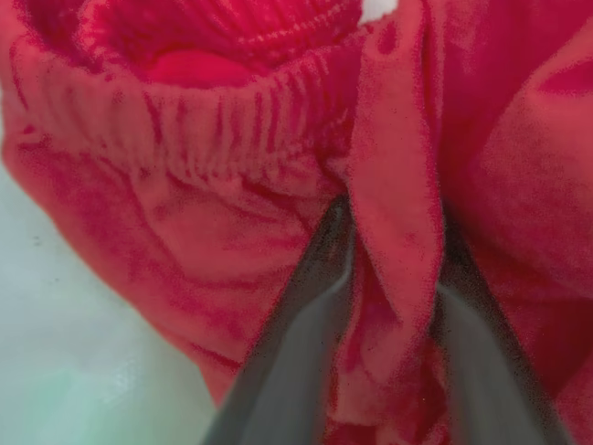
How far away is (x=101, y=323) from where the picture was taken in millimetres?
119

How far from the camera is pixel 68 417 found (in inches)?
4.70

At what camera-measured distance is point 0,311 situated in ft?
0.379

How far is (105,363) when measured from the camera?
0.119m

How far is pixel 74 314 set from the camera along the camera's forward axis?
4.68 inches

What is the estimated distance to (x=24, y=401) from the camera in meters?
0.119

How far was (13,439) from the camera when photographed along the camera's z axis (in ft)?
0.392

